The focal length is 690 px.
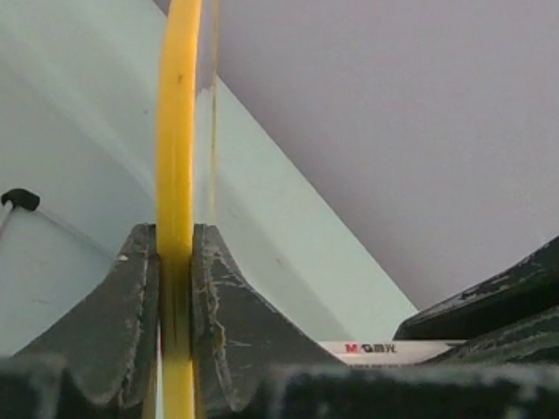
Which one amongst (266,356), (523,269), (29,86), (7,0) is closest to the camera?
(266,356)

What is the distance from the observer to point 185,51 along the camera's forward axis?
12.1 cm

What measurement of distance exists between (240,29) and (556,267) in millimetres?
733

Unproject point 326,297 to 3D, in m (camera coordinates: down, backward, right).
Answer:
(0.084, -0.682, 0.042)

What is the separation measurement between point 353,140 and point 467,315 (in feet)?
2.224

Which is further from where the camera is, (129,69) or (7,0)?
(129,69)

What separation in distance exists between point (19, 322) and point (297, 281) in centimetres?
34.2

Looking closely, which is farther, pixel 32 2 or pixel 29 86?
pixel 32 2

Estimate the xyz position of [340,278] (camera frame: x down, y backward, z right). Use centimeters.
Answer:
(7.2, -74.5, 6.1)

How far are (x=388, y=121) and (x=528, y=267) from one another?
2.184 ft

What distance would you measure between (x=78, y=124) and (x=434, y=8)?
478 mm

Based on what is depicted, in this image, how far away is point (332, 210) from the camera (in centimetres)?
91.4

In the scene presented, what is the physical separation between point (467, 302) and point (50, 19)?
1.692ft

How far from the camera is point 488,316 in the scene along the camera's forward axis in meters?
0.218

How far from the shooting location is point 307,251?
2.369ft

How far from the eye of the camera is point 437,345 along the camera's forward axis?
0.218 metres

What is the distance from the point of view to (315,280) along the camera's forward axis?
2.269 ft

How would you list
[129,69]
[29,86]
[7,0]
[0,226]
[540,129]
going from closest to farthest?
[0,226], [29,86], [7,0], [129,69], [540,129]

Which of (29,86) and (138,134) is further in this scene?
(138,134)

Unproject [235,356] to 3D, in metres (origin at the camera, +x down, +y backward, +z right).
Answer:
(0.017, -0.079, -0.005)

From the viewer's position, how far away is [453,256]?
0.890 m

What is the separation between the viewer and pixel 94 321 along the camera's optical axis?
0.296 ft

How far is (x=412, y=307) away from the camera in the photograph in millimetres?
857
